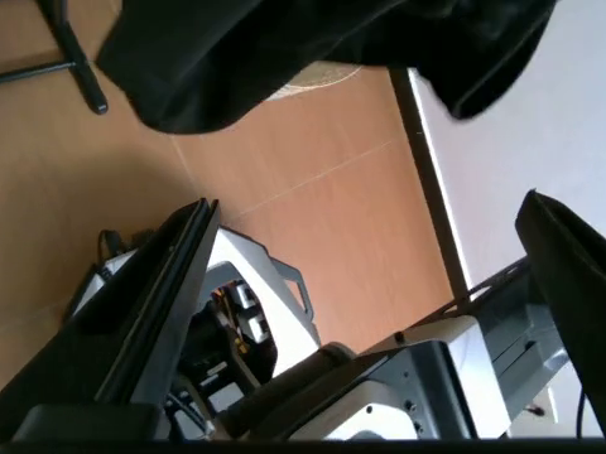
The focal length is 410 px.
**Question:** Looking at this photo, what's the depth of the surface at x=362, y=120 in cm? Round it. Spell it out.
**Answer:** One hundred forty-five centimetres.

**Question:** Between the surface at x=487, y=237 and the surface at x=24, y=249, what's closest to the camera?
**Answer:** The surface at x=24, y=249.

**Question:** Does the surface at x=519, y=144 lie farther from the camera than the surface at x=345, y=262? True or false?
**Answer:** False.

**Question:** Estimate how far from the lens the surface at x=264, y=331 is. (Unit: cm) Round it. Spell it out.
**Answer:** One hundred three centimetres.

**Question:** Camera distance of the surface at x=357, y=246 in cm? Round it. Spell it out.
**Answer:** One hundred forty-seven centimetres.

**Question:** Measure how far the surface at x=487, y=237 and the surface at x=264, y=331 are from each other. (Unit: cm) Round it. Spell it out.
**Answer:** Ninety centimetres.

